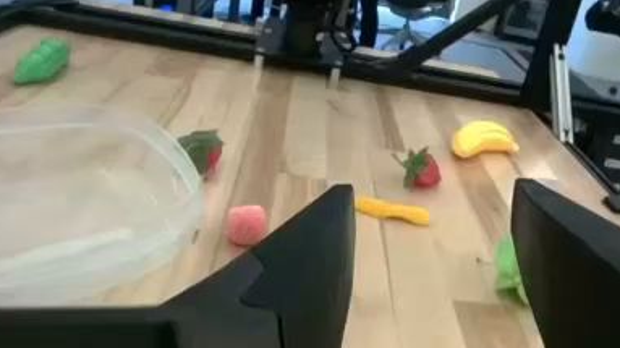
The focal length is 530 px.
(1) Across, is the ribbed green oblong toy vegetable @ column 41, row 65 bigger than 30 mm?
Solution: Yes.
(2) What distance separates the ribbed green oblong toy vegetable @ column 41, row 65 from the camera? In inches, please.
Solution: 21.3 in.
